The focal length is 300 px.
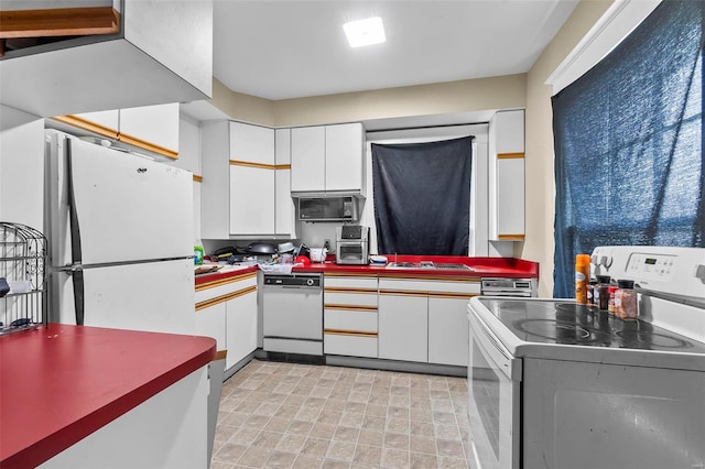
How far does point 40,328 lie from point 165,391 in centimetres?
59

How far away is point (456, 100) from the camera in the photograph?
2.83m

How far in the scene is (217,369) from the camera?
994mm

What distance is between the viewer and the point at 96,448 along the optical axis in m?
0.50

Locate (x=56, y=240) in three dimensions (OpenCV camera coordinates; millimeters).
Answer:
(-1151, 24, 1186)

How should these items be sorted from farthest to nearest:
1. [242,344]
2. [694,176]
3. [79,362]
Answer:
1. [242,344]
2. [694,176]
3. [79,362]

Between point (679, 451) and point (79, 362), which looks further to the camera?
point (679, 451)

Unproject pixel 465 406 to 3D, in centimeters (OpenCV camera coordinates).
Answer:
(78, 119, 210)

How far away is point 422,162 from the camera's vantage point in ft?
10.4

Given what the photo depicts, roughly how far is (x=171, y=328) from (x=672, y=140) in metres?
2.45

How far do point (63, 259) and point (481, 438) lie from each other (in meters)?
1.84

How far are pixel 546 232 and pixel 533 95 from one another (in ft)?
3.84

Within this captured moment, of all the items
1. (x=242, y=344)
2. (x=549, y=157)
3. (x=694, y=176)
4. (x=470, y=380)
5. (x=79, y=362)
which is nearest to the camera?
(x=79, y=362)

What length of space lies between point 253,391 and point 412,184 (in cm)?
237

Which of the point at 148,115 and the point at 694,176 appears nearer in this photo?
the point at 694,176

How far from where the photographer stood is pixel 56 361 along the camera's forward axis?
644 millimetres

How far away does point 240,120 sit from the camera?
10.1ft

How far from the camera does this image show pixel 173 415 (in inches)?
25.9

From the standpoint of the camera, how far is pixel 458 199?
3100mm

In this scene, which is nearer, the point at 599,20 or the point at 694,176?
the point at 694,176

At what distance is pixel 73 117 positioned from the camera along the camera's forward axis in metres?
1.38

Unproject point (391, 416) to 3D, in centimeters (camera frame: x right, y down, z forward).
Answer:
(26, 119, 200)

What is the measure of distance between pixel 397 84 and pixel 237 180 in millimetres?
1815
